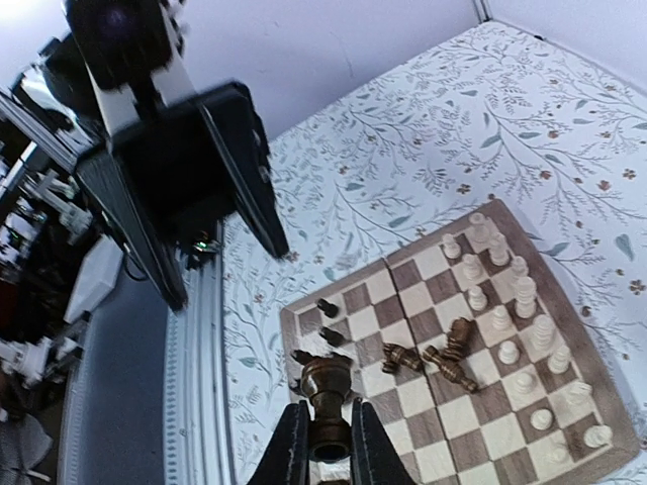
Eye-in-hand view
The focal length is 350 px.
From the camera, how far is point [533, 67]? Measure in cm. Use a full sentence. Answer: From the viewpoint of this photo, point [533, 67] is 45.2 cm away.
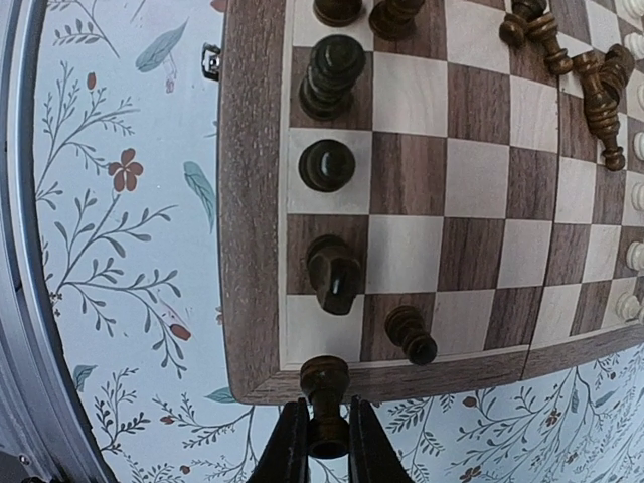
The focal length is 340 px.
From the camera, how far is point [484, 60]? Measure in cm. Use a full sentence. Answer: From the viewpoint of this photo, point [484, 60] is 11.6 cm away.
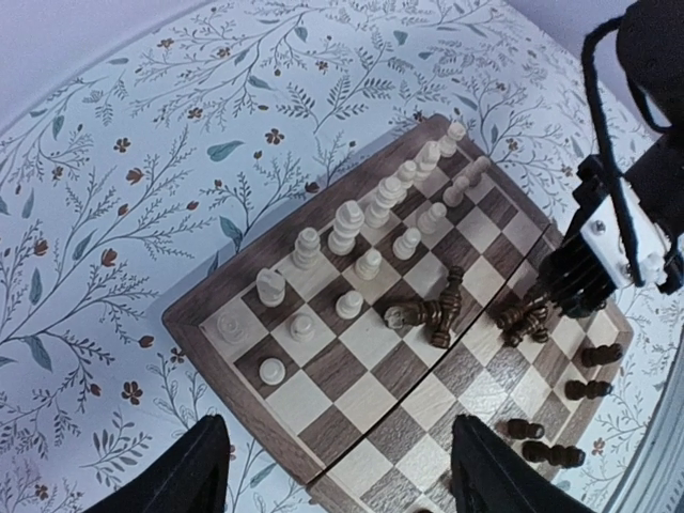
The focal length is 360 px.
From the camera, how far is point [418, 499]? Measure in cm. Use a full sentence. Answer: From the viewpoint of this photo, point [418, 499] is 19.7 cm away.
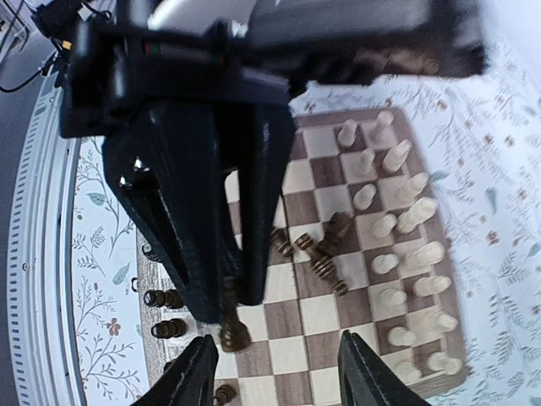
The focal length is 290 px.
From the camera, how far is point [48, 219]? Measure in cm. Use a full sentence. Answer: From the viewpoint of this photo, point [48, 219] is 29.6 cm away.
